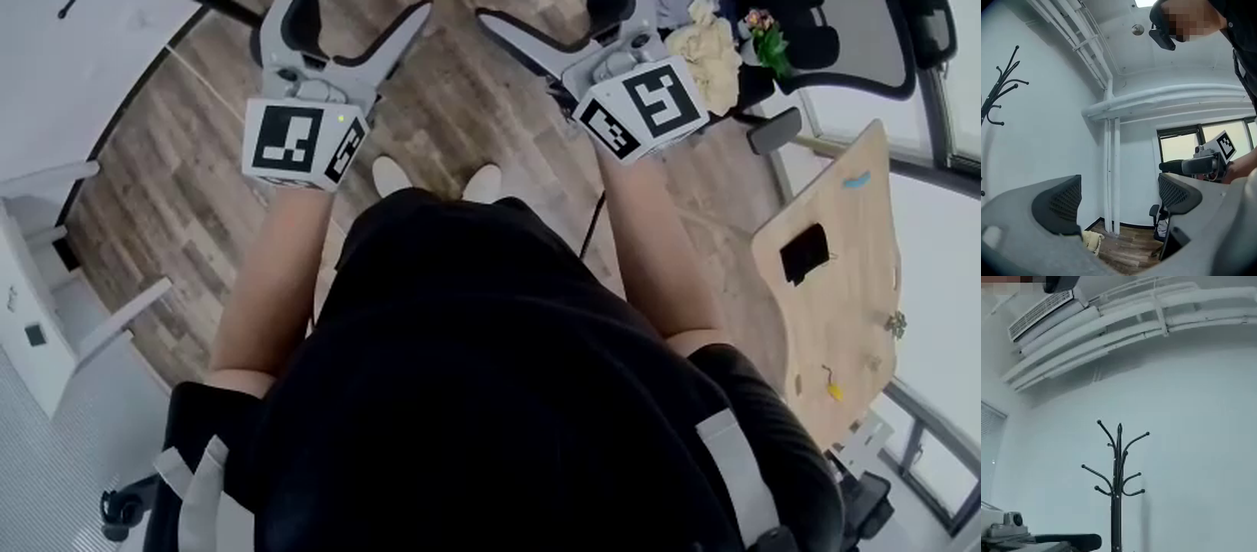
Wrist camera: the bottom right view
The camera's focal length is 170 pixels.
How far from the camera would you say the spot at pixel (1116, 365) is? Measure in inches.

approximately 79.3 in

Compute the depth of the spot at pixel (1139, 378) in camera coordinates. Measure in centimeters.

approximately 171.3 cm

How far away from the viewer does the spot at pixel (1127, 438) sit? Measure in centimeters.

approximately 140.6 cm

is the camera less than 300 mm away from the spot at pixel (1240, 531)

no

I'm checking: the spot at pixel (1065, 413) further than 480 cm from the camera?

no

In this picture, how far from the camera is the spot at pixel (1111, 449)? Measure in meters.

approximately 1.422 m

